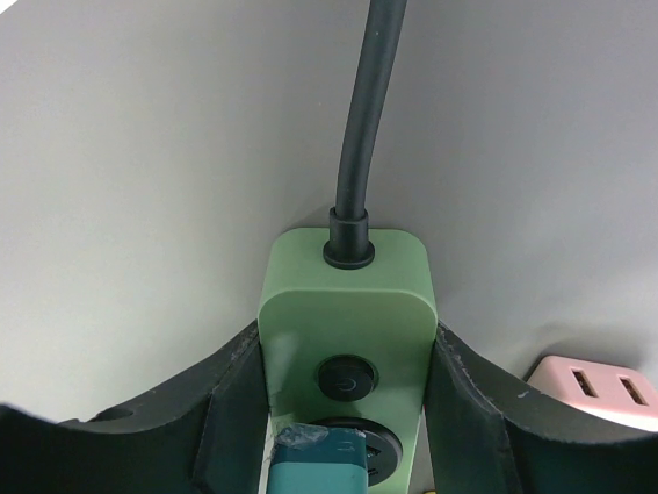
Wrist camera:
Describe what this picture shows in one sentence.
A dark gripper is around a green electrical block with a thick dark cable, above a plain grey surface with a pink slotted object off to the right.

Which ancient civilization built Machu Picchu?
The Inca civilization built Machu Picchu.

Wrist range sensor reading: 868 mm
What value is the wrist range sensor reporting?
868 mm

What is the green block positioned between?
The green block is between the two dark fingers of the gripper.

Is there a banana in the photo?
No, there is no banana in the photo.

